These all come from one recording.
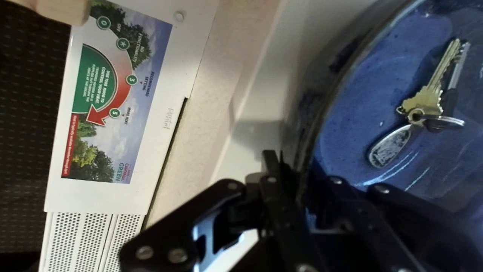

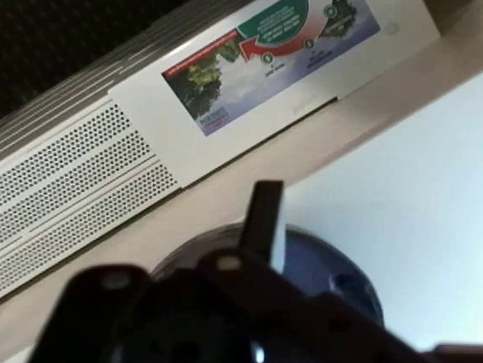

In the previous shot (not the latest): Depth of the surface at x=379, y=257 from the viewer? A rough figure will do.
74 millimetres
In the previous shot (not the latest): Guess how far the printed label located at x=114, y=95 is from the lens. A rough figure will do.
301 millimetres
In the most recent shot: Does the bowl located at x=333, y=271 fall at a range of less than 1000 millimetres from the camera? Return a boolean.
true
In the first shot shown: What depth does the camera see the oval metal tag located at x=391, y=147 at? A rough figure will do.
183 millimetres
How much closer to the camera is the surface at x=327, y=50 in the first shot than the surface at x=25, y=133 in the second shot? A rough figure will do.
547 millimetres
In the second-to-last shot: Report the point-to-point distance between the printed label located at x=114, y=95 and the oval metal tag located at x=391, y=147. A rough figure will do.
270 millimetres
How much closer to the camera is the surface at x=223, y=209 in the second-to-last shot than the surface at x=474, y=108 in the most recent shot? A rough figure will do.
347 millimetres
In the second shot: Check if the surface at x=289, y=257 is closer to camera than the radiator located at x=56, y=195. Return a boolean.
true
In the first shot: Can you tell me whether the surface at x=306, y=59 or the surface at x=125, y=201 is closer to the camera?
the surface at x=306, y=59
